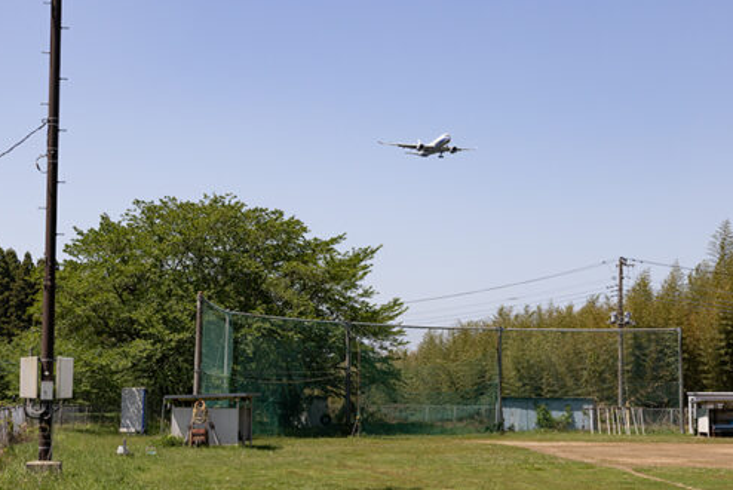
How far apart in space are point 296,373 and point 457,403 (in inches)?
333

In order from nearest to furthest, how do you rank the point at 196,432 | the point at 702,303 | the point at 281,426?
the point at 196,432 < the point at 281,426 < the point at 702,303

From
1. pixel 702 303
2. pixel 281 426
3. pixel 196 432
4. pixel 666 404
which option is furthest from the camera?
pixel 702 303

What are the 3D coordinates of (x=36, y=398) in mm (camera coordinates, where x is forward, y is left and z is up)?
(17963, 6652, -3097)

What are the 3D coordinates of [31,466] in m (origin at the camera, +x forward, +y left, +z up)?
(17.34, 6.51, -4.32)

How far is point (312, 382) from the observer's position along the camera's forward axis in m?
40.2

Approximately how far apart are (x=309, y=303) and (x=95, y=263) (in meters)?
11.9

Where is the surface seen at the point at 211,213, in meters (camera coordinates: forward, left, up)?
(49.25, 8.57, 1.76)

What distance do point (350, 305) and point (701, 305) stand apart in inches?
968

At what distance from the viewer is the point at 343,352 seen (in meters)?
41.6

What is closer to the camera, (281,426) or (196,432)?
(196,432)

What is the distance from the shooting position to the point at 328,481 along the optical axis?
59.1ft

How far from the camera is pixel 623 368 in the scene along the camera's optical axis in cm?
4714

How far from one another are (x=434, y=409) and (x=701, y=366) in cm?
2444

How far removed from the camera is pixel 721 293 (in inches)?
2291

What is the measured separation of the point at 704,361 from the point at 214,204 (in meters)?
32.9

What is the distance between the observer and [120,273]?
47577 millimetres

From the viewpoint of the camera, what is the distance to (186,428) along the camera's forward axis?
29353 mm

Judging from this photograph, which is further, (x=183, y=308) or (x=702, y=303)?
(x=702, y=303)

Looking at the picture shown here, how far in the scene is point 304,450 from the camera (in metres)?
28.4

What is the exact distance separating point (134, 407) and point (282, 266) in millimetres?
13699

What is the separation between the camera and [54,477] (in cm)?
1627
